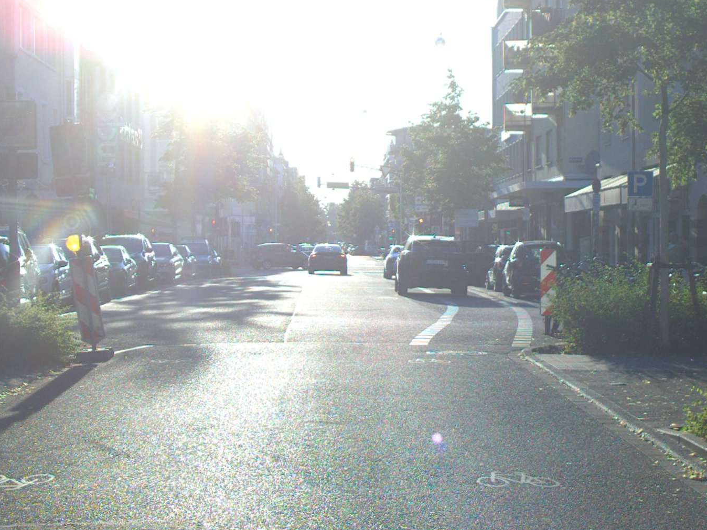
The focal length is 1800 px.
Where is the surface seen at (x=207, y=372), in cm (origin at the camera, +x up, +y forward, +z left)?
(-117, 1954, 158)

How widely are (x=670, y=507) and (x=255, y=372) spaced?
382 inches

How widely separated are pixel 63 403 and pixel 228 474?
5.37 m

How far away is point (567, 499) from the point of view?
34.2 feet

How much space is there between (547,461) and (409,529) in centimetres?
300

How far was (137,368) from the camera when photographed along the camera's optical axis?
2044 centimetres

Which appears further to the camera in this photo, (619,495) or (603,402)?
(603,402)

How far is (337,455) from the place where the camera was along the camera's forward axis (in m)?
12.3

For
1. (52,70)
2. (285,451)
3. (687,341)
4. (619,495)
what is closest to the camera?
(619,495)

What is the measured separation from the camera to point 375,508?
1008cm

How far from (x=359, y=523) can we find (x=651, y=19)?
14.5m

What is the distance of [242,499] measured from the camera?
10.4m

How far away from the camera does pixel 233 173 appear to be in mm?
75842

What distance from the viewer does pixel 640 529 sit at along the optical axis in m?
9.29

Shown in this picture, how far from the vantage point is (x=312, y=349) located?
23.0 meters

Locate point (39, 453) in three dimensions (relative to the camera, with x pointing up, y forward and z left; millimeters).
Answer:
(-1320, 12700, 2220)

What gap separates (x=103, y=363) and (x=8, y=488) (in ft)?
35.4

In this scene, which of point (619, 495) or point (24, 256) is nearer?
point (619, 495)

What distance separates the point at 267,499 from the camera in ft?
33.9

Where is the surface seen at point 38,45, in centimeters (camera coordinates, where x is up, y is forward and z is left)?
(716, 5906, 1037)

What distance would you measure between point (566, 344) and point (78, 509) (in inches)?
571

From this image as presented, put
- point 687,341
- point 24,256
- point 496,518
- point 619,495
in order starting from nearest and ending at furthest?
point 496,518 < point 619,495 < point 24,256 < point 687,341

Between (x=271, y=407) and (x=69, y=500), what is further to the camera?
(x=271, y=407)
